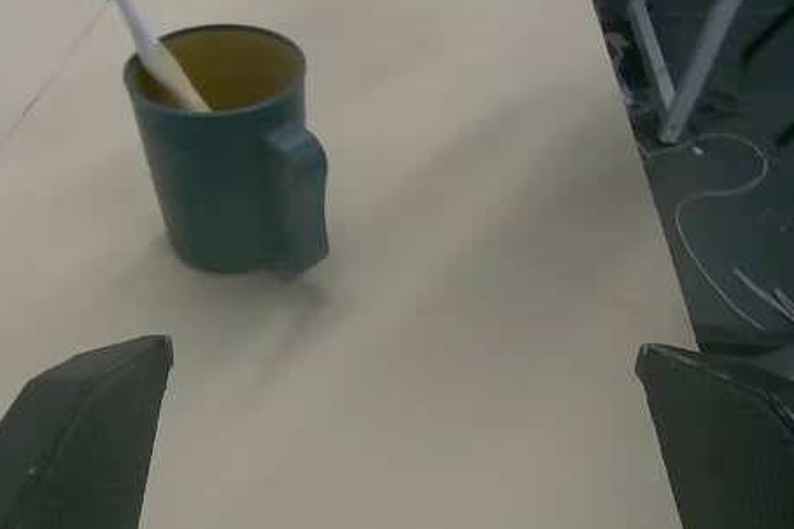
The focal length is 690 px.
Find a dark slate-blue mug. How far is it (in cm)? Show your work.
Position in the image: (241, 170)
Edge pixels: (205, 27), (256, 269)
Size in the image = √((256 - 205)² + (269 - 27)²) = 247 px
True size ≈ 11.0 cm
Depth = focal length × true size / size in the image = 690 × 11.0 / 247 = 30.7 cm
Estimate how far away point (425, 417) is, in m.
0.28
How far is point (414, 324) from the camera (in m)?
0.31
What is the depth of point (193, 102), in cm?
29.0
